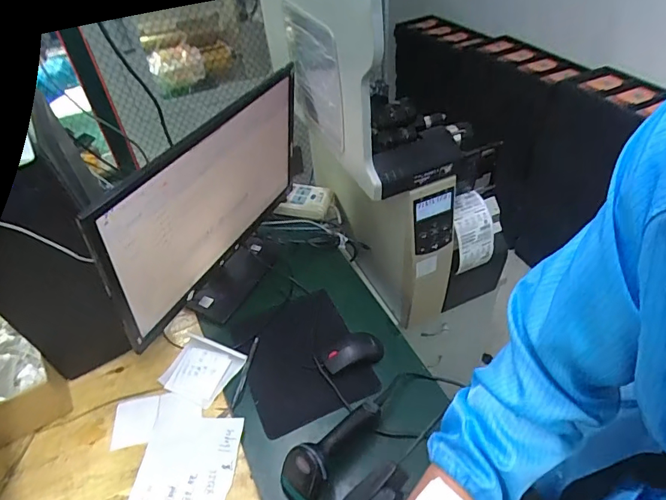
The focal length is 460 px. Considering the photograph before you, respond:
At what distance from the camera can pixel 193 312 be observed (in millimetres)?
903

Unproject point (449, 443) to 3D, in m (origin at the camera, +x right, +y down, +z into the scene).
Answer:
(0.111, 0.184, 0.436)

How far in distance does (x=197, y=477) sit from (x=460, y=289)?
63.2cm

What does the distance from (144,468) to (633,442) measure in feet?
2.105

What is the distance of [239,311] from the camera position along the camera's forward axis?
2.936ft

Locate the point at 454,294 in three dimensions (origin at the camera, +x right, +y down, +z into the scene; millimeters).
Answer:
(268, 98, 1008)

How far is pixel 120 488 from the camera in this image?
0.672 metres

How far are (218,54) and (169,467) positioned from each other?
1.064 meters

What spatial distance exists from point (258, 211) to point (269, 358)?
1.073 feet

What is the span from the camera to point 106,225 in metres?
0.586

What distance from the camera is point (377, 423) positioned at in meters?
0.723

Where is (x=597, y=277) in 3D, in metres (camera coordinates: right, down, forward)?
(0.196, 0.021, 0.338)

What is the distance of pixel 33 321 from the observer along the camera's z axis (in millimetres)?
700

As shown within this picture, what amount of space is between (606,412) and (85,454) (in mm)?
721

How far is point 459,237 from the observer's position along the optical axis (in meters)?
0.894

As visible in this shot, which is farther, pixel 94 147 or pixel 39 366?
pixel 94 147

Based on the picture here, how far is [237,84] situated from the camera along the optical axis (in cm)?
134.6

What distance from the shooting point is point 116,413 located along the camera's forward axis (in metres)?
0.758

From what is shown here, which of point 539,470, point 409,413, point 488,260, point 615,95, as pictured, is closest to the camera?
point 539,470

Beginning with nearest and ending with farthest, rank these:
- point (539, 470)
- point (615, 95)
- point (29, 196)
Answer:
point (539, 470) → point (29, 196) → point (615, 95)

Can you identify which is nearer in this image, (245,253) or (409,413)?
(409,413)

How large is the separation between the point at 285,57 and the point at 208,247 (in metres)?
0.428

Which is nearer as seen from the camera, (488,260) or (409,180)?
(409,180)
